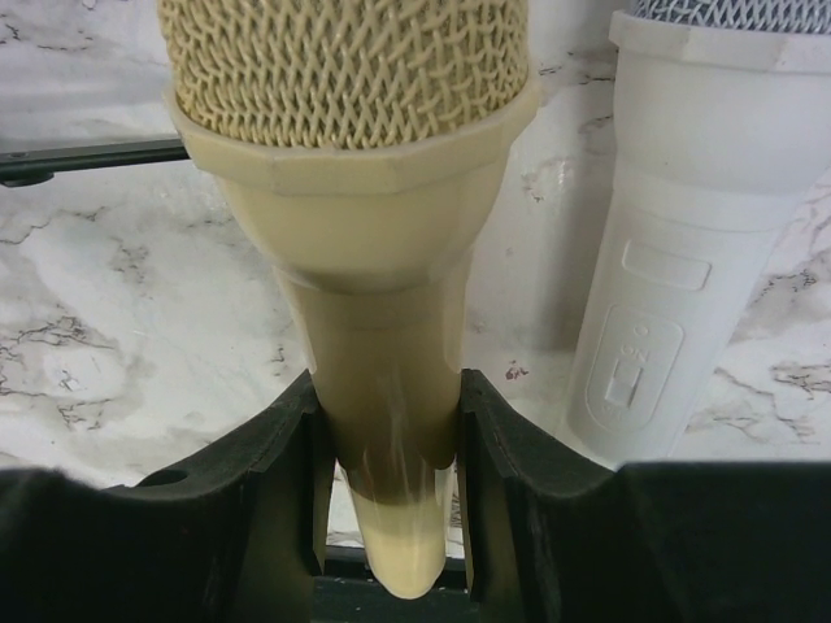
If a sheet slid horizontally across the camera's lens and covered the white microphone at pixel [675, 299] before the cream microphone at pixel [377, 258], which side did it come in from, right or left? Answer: Right.
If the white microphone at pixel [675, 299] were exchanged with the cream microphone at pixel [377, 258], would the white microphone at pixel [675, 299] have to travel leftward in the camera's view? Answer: Yes.
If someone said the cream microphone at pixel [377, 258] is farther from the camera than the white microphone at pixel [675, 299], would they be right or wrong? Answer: Wrong.
